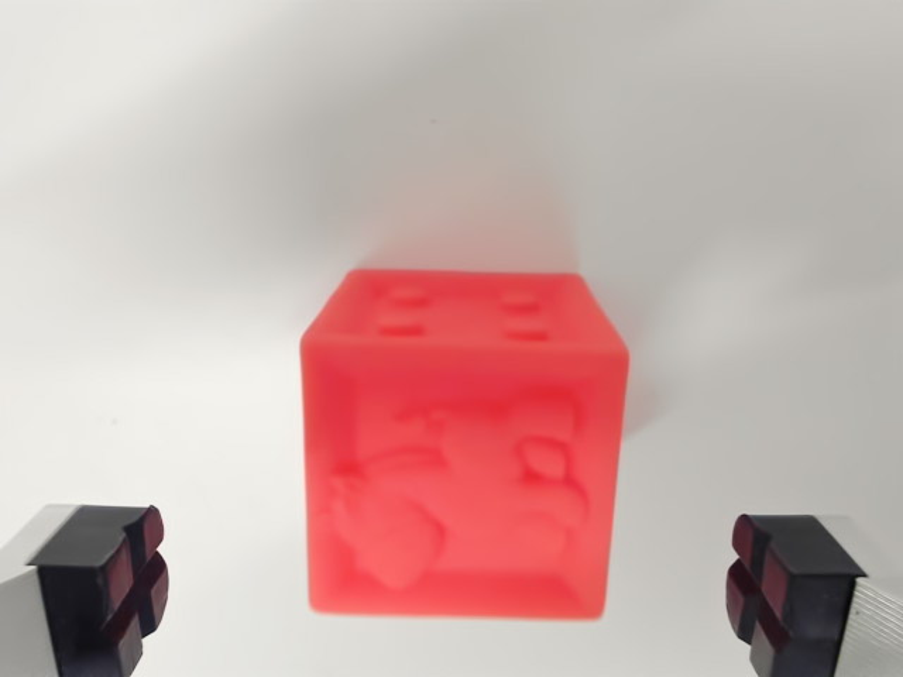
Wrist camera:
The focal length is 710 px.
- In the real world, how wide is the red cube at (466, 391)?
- Around 53 millimetres.
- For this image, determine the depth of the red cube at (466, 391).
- Around 120 millimetres.
